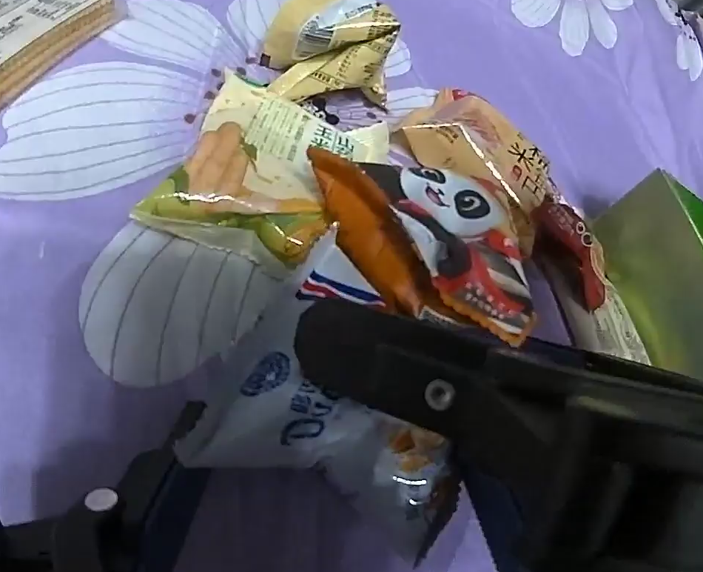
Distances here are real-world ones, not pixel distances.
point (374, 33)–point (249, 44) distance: 66 millimeters
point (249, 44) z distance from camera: 201 millimeters
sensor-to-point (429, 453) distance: 100 millimeters
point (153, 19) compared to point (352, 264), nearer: Point (352, 264)
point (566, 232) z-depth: 204 millimeters
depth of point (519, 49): 364 millimeters
